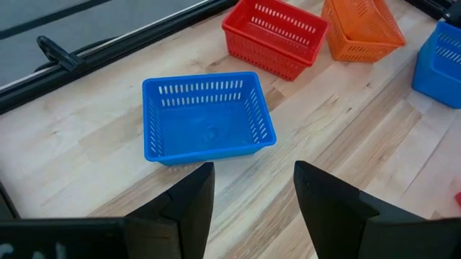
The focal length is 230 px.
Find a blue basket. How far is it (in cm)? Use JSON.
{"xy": [209, 123], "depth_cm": 34.9}
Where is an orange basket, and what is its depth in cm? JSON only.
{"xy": [349, 50], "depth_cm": 42.4}
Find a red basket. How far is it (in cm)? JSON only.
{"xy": [274, 32], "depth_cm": 44.4}
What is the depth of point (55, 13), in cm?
157.2
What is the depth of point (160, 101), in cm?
33.0
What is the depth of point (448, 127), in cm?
41.6
